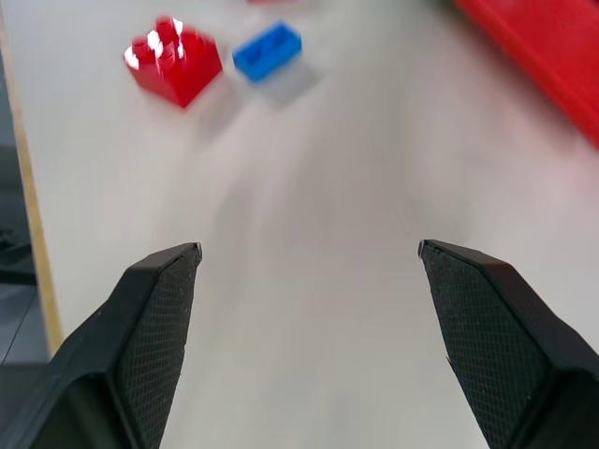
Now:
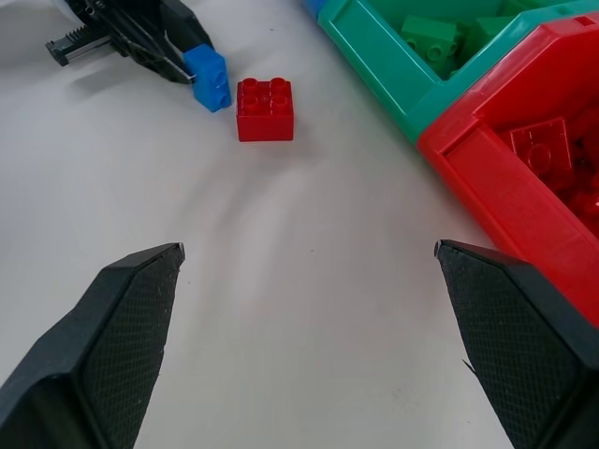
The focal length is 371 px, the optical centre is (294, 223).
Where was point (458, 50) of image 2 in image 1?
out of view
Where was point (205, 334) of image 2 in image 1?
[226, 178]
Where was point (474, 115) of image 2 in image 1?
out of view
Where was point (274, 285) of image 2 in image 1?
[287, 133]
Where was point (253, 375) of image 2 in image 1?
[273, 207]
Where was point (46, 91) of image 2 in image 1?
out of view
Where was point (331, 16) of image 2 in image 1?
out of view
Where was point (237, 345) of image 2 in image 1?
[256, 185]
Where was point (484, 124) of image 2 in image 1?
out of view
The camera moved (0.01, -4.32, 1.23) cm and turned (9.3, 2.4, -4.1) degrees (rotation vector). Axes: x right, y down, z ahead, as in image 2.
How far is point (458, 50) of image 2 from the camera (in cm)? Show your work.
In image 1: out of view, so can't triangulate
Depth ≈ 23.3 cm
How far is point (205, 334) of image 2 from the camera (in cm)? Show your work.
In image 1: (226, 178)
Lens distortion: small
Corrected for the turn = (226, 178) rotated by (-9.3, -2.4, 4.1) degrees = (212, 233)
Disparity in y = 233 − 334 = -101 px
Pixels from centre = 233 − 223 = 10 px
Depth = (focal length × move down − pixels from centre × move ahead) ÷ disparity = (371 × (-4.32) − 10 × 1.23) ÷ (-101) = (-1602.72 − 12.3) ÷ (-101) = -1615.02 ÷ (-101) = 16.0 cm
